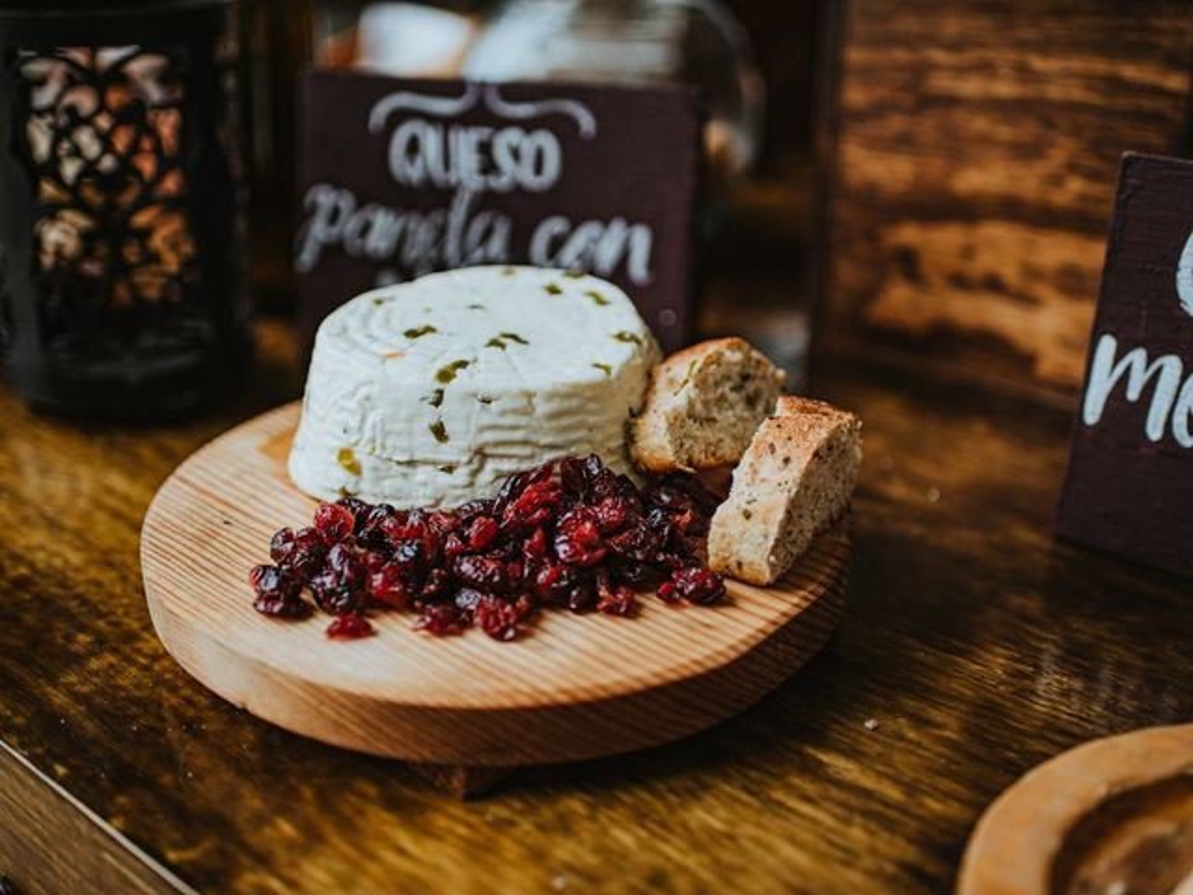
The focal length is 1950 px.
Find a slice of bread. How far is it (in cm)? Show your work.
Pixel: (785, 489)
Opposite edges: (731, 577), (836, 409)
Apparent size = √((836 − 731)² + (577 − 409)²) = 198 px
Physical size ≈ 5.3 cm
Depth = focal length × physical size ÷ apparent size = 1950 × 5.3 ÷ 198 = 52.2 cm
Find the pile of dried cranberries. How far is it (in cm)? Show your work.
Pixel: (496, 552)
Opposite edges: (250, 582), (705, 530)
Apparent size = √((705 − 250)² + (582 − 530)²) = 458 px
Physical size ≈ 12.1 cm
Depth = focal length × physical size ÷ apparent size = 1950 × 12.1 ÷ 458 = 51.5 cm
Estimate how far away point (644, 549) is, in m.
0.519
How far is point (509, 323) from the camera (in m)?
0.567
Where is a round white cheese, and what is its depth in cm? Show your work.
Pixel: (468, 383)
Opposite edges: (297, 435), (651, 338)
Apparent size = √((651 − 297)² + (435 − 338)²) = 367 px
Physical size ≈ 10.3 cm
Depth = focal length × physical size ÷ apparent size = 1950 × 10.3 ÷ 367 = 54.7 cm
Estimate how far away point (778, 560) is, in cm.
51.9
